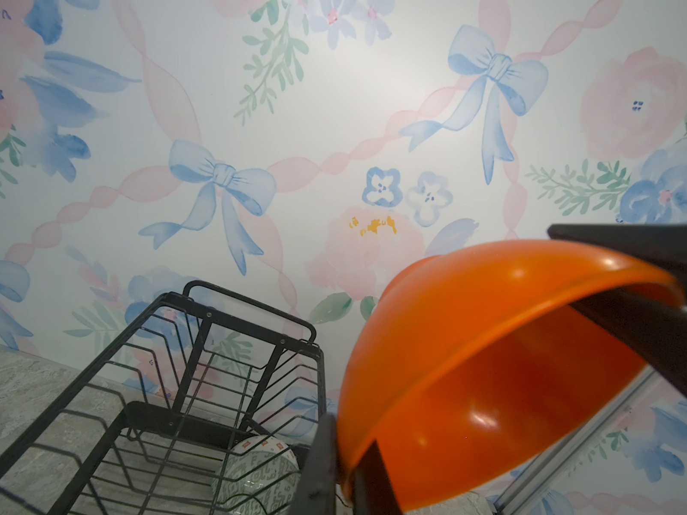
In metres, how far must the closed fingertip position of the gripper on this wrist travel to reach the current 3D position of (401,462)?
0.049

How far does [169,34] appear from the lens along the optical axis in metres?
0.351

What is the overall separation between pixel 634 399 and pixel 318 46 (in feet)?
2.605

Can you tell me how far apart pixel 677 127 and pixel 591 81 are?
0.521 feet

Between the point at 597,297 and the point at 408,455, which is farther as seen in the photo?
the point at 408,455

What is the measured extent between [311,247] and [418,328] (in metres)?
0.386

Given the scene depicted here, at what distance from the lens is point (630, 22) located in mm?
388

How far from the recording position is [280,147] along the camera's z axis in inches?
15.82

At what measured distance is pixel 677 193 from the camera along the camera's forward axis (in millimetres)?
460

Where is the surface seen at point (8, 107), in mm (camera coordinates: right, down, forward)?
(-411, -172, 359)

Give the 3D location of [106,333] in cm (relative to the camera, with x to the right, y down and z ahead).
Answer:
(-38.5, 11.6, 46.5)

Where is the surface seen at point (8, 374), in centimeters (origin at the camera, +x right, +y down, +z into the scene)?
(-48.3, 15.8, 41.1)

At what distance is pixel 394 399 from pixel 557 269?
0.153 feet

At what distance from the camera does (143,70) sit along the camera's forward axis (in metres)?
0.360

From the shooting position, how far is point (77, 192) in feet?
1.299

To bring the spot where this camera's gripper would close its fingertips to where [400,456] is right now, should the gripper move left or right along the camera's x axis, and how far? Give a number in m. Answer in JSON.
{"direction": "right", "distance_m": 0.025}

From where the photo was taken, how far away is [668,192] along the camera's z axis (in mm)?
459

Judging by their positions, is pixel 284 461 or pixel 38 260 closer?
pixel 284 461

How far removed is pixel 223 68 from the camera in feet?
1.203

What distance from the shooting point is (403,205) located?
0.441 metres

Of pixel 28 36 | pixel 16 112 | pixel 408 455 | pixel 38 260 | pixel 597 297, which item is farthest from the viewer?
pixel 38 260

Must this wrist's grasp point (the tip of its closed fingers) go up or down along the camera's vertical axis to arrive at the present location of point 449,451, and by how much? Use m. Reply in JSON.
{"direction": "down", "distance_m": 0.029}

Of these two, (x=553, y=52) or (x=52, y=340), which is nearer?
(x=553, y=52)

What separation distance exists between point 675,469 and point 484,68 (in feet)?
2.195

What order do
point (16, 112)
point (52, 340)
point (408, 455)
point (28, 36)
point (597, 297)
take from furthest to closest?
point (52, 340) → point (16, 112) → point (28, 36) → point (408, 455) → point (597, 297)

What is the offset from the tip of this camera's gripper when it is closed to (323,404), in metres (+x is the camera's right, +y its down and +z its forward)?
(-0.020, 0.096, 0.215)

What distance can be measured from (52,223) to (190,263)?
0.611 ft
